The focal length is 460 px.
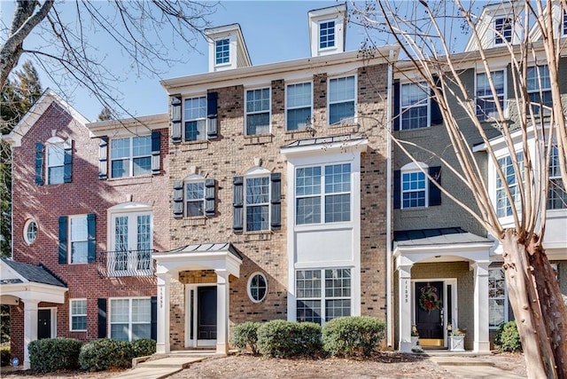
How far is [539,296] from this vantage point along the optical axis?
98.5 inches

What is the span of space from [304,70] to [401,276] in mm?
6520

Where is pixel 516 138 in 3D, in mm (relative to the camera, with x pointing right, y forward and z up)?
(5787, 11414, 1252)

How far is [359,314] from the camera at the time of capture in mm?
12312

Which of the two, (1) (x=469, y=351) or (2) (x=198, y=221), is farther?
(2) (x=198, y=221)

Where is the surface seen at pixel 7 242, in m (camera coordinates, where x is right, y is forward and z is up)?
(-13.29, 22.17, -2.56)

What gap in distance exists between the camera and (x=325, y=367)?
1002 cm

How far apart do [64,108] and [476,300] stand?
14668mm

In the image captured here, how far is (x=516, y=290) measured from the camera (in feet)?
8.27

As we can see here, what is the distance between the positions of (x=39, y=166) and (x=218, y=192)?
7.15 metres

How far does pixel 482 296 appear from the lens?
1141 cm

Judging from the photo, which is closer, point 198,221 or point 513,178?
point 513,178

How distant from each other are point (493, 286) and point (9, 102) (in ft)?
39.2

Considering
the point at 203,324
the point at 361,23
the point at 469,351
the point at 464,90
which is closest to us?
the point at 464,90

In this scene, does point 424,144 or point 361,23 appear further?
point 424,144

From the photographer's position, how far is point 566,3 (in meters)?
2.36

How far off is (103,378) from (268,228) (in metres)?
5.75

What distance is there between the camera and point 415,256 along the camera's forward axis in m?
11.9

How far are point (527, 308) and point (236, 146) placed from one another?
39.9 feet

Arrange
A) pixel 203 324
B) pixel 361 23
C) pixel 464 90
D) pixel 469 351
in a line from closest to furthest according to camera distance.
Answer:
pixel 464 90
pixel 361 23
pixel 469 351
pixel 203 324

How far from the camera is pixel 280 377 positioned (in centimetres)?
908

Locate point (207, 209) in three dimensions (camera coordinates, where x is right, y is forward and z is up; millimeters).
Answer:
(-2321, 14109, -597)

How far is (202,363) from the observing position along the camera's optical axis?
11.3 m
